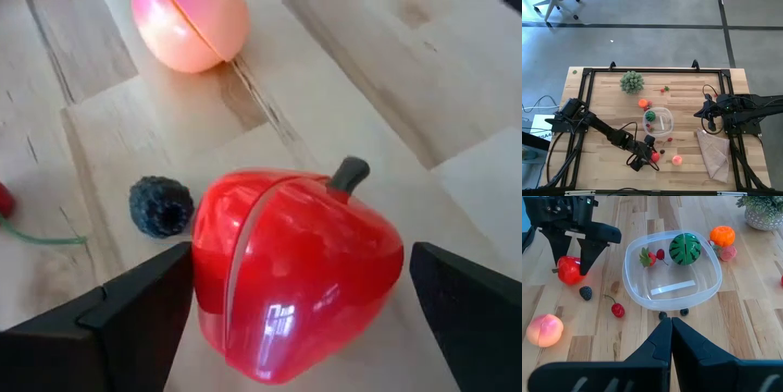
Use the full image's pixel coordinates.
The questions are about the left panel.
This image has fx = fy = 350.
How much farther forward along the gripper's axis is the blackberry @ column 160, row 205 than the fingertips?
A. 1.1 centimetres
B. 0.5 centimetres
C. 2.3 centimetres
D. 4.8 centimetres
C.
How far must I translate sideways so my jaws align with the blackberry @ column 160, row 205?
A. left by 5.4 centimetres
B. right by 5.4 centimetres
A.
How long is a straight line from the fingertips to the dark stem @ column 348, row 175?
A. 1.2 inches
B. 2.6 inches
A.
